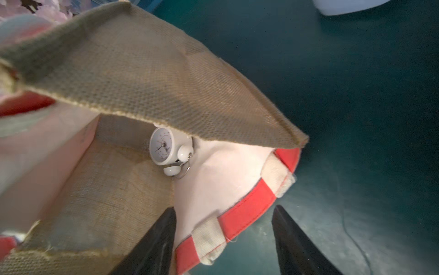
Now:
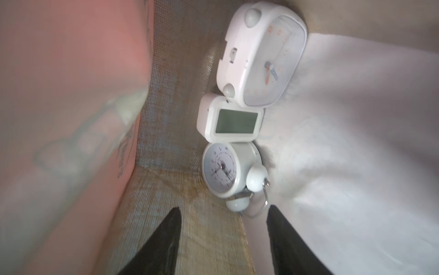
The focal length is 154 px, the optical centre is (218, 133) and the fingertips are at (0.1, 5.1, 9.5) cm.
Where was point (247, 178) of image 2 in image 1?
[178, 152]
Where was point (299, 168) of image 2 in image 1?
[211, 147]
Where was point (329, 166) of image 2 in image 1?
[224, 145]
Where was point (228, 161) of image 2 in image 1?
[169, 141]
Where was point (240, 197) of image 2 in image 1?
[173, 165]
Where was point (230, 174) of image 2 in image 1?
[169, 150]
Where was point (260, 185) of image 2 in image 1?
[187, 157]
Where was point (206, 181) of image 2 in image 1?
[151, 155]
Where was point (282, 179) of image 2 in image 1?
[202, 154]
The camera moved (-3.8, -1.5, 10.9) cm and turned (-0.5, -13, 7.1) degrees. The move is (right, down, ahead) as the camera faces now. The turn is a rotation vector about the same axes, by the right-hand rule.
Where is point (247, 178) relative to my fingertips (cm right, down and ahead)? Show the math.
In image 1: (178, 152)
Lens distortion: small
Corrected for the turn = (178, 152) rotated by (0.5, 13, -7.1) degrees = (216, 153)
Disparity in x = 216 − 247 = -31 px
Pixels from centre = 216 − 218 = -2 px
Depth = (focal length × move right − pixels from centre × move ahead) ÷ disparity = (154 × (-3.8) − (-2) × 10.9) ÷ (-31) = (-585.2 − (-21.8)) ÷ (-31) = -563.4 ÷ (-31) = 18.2 cm
Right of the camera ≈ 3.4 cm
Down from the camera ≈ 4.9 cm
From the fingertips = (right, down, depth) − fingertips = (3.4, 4.9, 18.2) − (0.1, 5.1, 9.5) = (3.3, -0.2, 8.7) cm
Between the fingers? no
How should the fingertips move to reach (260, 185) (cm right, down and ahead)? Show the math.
In image 1: (187, 157)
Lens distortion: small
Corrected for the turn = (187, 157) rotated by (0.5, 13, -7.1) degrees = (225, 157)
Disparity in x = 225 − 260 = -35 px
Pixels from centre = 225 − 218 = 7 px
Depth = (focal length × move right − pixels from centre × move ahead) ÷ disparity = (154 × (-3.8) − 7 × 10.9) ÷ (-35) = (-585.2 − 76.3) ÷ (-35) = -661.5 ÷ (-35) = 18.9 cm
Right of the camera ≈ 5.2 cm
Down from the camera ≈ 6.0 cm
From the fingertips = (right, down, depth) − fingertips = (5.2, 6.0, 18.9) − (0.1, 5.1, 9.5) = (5.1, 0.9, 9.4) cm
Between the fingers? no
